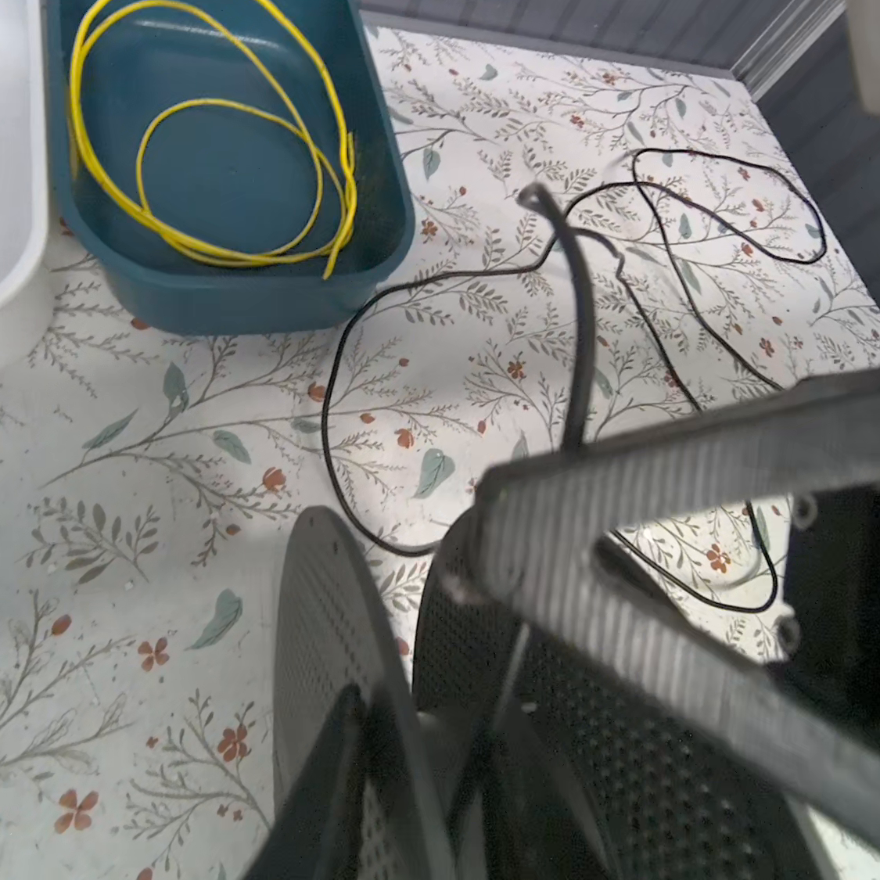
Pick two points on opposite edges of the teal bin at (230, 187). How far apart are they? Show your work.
Real span: about 16.8 cm
Edge pixels: (50, 141), (392, 129)
Apparent span = sqrt((392 - 50)^2 + (141 - 129)^2) = 342 px
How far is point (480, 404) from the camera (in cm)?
33.6
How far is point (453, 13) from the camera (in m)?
0.504
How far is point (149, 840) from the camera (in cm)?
20.5
